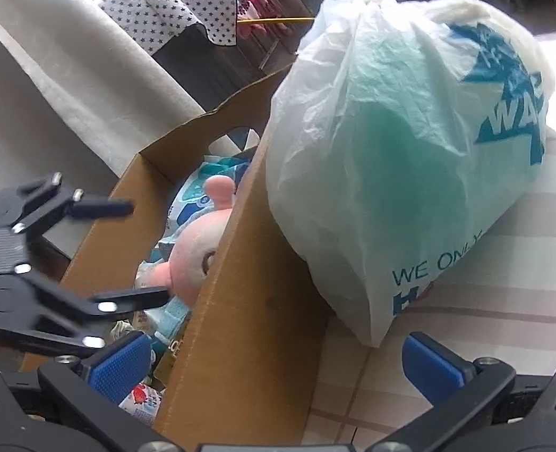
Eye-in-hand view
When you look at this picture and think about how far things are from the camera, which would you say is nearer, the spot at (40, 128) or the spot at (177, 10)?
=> The spot at (40, 128)
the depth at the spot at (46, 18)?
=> 690 mm
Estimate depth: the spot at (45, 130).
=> 816 mm
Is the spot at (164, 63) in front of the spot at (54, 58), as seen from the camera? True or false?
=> False
